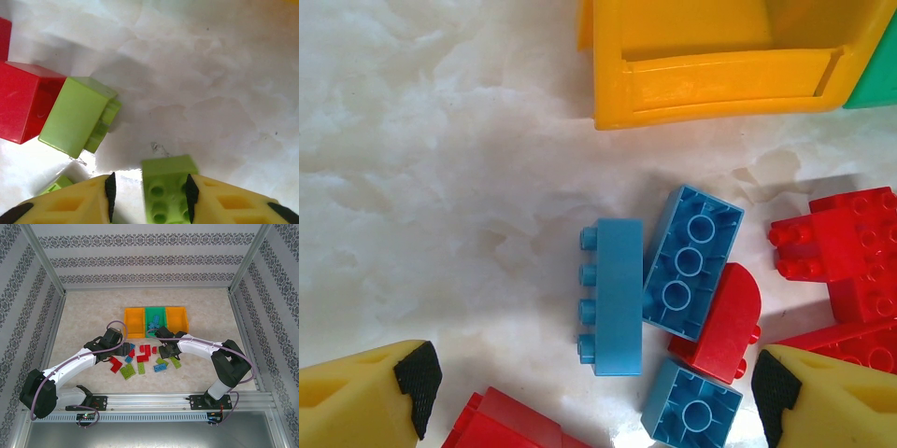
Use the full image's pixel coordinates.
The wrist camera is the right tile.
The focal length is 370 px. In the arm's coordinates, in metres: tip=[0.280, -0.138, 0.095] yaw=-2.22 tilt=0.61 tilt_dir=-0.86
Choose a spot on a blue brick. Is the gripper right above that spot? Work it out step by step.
Blue brick: at (612, 296)
Where the gripper would land: (568, 323)
Error right in the picture ≈ 0.015 m
Error up in the picture ≈ 0.014 m
Picture right, in the arm's axes = (cos(yaw), sin(yaw)) = (cos(-2.22), sin(-2.22)) = (-0.605, -0.797)
Picture up, in the arm's axes = (-sin(yaw), cos(yaw)) = (0.797, -0.605)
Move = error right · picture right + error up · picture up = 0.015 · (-0.605, -0.797) + 0.014 · (0.797, -0.605) = (0.002, -0.020) m
Target = tip + move = (0.280, -0.138) + (0.002, -0.020) = (0.282, -0.158) m
Distance to move = √(0.002² + (-0.020)²) = 0.02010 m
Lined up (within 0.02 m)? 0.02010 ≥ 0.02, so no
